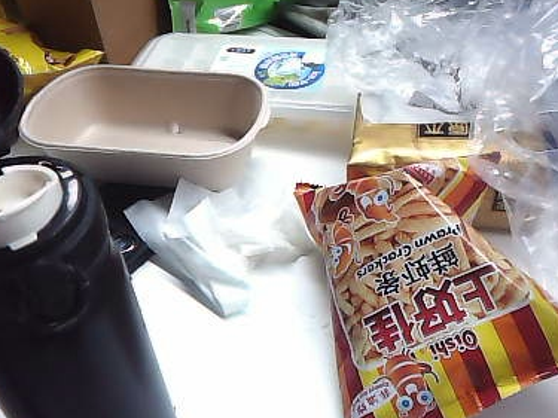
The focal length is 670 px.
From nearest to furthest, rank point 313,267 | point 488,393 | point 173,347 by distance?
1. point 488,393
2. point 173,347
3. point 313,267

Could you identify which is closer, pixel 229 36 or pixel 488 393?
pixel 488 393

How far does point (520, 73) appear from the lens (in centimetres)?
37.0

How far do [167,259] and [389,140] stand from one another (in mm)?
177

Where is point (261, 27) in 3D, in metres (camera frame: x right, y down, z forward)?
(-0.019, -0.192, 0.720)

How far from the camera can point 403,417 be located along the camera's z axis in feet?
1.176

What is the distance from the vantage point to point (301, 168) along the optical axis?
55.0 cm

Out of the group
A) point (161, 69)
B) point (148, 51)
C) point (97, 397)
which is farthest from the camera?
point (148, 51)

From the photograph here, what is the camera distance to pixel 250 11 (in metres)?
0.701

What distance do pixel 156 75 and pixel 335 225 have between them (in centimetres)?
23.9

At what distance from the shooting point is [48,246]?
8.02 inches

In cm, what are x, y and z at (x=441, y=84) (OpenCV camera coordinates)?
(12.2, -9.4, 50.6)

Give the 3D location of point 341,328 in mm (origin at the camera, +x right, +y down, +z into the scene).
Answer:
(36, 69, 392)

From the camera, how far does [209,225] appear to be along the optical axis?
0.461 meters

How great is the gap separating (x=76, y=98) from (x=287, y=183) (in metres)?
0.194

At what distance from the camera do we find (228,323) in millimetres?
440

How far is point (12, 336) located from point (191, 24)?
0.507 m

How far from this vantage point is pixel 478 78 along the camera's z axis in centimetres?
46.8

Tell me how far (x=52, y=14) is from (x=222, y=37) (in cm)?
15.2

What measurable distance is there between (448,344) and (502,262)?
0.055 m

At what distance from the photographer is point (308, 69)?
59.7 centimetres

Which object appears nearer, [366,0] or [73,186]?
[73,186]
